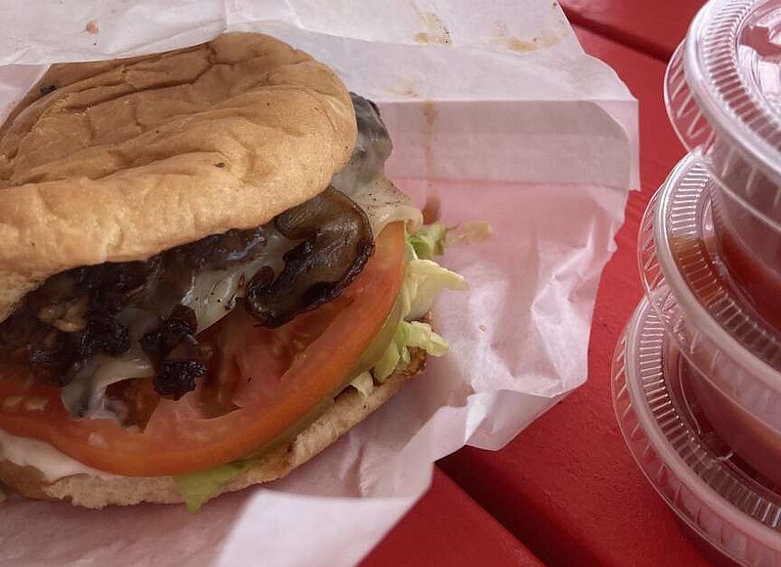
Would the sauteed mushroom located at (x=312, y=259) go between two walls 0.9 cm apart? no
